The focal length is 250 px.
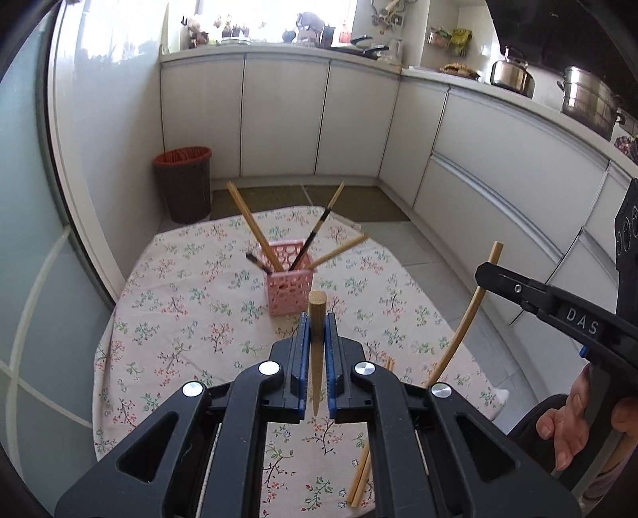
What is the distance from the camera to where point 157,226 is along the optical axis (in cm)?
92.6

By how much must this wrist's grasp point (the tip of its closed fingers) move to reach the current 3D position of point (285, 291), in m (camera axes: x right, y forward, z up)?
(-0.051, 0.237, -0.011)

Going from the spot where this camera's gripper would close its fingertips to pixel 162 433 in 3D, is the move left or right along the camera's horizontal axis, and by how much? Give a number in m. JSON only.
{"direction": "left", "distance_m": 0.045}

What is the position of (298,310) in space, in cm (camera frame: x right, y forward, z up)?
(-3.5, 41.0, -8.3)

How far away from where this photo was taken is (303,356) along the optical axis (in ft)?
0.286

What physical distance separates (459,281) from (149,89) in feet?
5.049

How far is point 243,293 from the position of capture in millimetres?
428

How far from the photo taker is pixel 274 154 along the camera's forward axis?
3.816 ft

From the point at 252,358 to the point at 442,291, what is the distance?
79.1cm

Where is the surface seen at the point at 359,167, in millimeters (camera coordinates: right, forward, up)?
(236, 1348, 546)

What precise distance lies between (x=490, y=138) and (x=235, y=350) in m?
0.970

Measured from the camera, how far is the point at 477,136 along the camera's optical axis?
681 millimetres

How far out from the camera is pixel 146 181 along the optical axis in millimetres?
782

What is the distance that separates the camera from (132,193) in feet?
2.147

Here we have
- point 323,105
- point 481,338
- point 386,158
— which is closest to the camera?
point 481,338

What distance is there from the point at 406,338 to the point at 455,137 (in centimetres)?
84.1

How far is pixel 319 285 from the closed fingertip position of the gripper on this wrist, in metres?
0.337

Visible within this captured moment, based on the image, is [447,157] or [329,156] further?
[329,156]

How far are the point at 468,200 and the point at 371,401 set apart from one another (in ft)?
3.148

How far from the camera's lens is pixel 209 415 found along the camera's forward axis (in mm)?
62

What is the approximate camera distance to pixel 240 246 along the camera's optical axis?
515 millimetres

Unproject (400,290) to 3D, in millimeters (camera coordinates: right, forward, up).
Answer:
(167, 482, -60)

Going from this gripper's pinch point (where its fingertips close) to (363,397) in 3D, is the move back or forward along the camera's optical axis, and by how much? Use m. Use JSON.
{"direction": "back", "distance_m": 0.061}

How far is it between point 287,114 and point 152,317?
106.0cm

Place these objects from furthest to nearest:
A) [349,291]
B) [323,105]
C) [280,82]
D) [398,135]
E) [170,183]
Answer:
[398,135], [323,105], [280,82], [170,183], [349,291]

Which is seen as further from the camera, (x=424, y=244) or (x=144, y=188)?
(x=424, y=244)

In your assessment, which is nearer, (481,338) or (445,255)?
(481,338)
